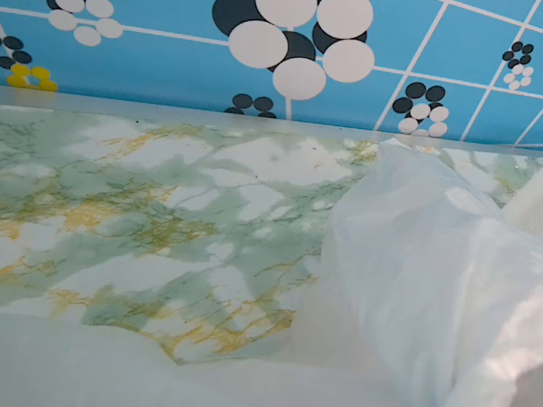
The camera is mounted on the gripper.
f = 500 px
Measured from the camera, the surface at (x=324, y=17) is 0.483 meters away.
Seen from the camera, the surface at (x=526, y=332) lies at a depth of 0.091 meters.
The vector from the surface at (x=291, y=234) to the surface at (x=324, y=17) has a length of 0.199 meters.
The estimated depth of the surface at (x=522, y=157) from the camera is 0.590 meters.
Along the camera's viewing axis, the surface at (x=136, y=133) is 0.526 meters out.
Along the camera's viewing axis, the surface at (x=291, y=234) is 0.486 meters out.
From the viewpoint of this photo, the surface at (x=375, y=132) is 0.596 meters away.
